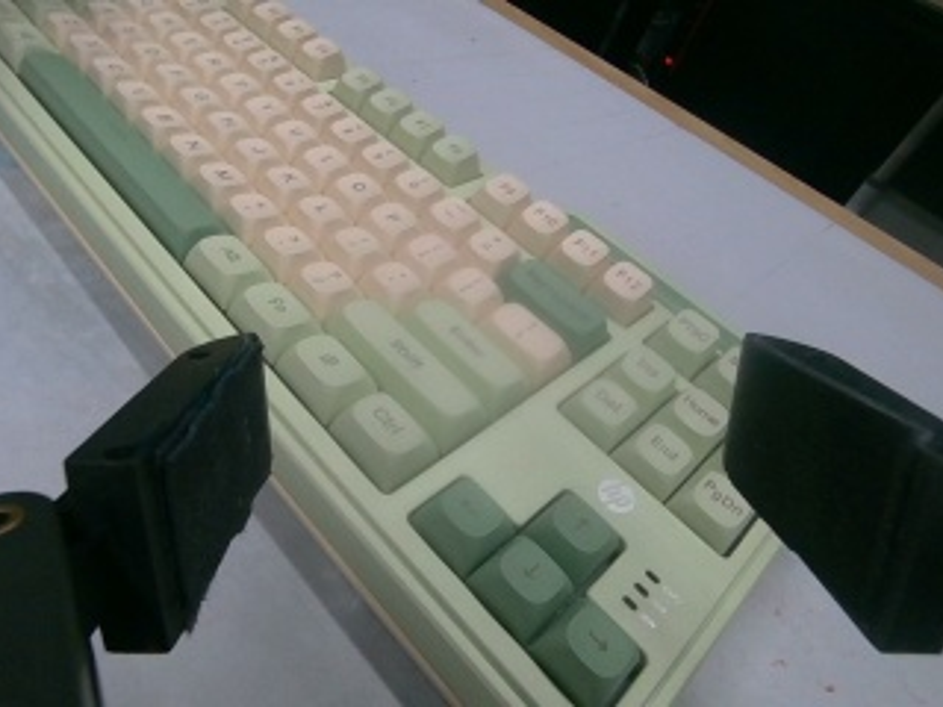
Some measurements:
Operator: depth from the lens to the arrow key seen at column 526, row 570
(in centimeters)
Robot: About 13.9 cm.
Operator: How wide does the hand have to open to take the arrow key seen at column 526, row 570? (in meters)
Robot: About 0.017 m.
